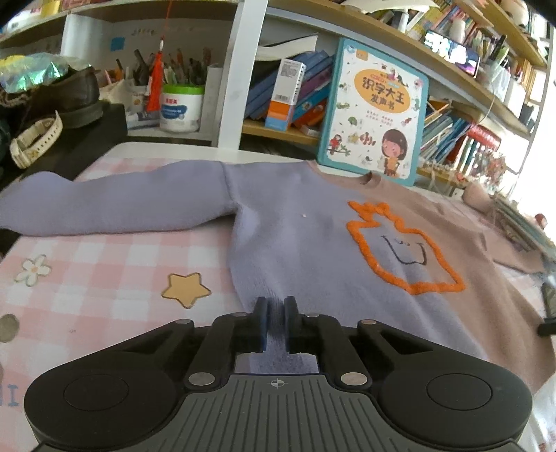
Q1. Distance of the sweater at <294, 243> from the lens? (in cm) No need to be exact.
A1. 23

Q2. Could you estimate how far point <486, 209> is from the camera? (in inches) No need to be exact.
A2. 21

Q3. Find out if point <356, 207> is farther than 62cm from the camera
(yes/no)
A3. No.

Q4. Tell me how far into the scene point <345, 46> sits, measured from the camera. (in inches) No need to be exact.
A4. 16

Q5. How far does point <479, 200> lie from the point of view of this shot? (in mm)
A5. 554

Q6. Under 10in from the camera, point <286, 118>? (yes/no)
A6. No.

